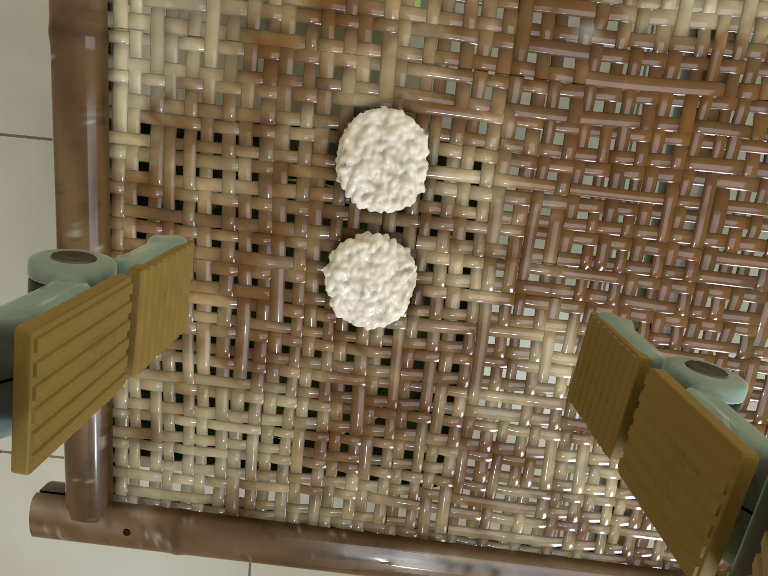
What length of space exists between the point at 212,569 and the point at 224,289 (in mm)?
632

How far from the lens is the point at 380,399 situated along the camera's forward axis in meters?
0.368

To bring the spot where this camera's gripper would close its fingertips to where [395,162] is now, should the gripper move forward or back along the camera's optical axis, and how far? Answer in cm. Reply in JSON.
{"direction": "forward", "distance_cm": 12.4}

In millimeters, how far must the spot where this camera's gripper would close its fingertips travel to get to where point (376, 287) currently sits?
140

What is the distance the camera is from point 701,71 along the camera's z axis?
1.054 feet

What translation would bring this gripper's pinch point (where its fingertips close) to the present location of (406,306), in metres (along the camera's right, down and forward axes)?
(0.012, -0.005, 0.144)

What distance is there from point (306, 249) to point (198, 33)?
4.88 inches

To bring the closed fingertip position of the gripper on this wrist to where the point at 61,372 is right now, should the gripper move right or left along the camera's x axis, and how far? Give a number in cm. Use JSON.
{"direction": "left", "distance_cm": 6.8}

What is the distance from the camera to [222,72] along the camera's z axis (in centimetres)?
32.6

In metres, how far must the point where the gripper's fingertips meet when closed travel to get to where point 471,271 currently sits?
0.159

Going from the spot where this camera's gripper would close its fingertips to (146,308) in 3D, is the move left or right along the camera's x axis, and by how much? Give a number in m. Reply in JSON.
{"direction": "left", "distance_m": 0.066}

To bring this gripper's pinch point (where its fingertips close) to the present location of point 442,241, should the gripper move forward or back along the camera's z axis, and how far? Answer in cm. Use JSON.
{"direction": "forward", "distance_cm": 14.5}

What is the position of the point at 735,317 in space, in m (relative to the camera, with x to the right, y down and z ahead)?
(0.197, 0.017, 0.351)

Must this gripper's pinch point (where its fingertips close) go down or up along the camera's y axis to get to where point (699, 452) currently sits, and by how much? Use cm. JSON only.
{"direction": "down", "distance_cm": 2.1}

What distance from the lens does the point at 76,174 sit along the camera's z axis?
330mm

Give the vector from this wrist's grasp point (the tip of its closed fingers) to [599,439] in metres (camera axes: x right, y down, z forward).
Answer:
(0.064, 0.030, -0.013)

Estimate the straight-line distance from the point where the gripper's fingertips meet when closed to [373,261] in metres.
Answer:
0.140

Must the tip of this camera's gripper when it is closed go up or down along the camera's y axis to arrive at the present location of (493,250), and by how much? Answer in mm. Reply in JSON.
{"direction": "up", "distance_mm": 36}

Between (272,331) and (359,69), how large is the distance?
0.498ft

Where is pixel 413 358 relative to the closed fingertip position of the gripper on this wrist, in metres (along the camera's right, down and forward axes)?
(0.017, 0.026, 0.162)
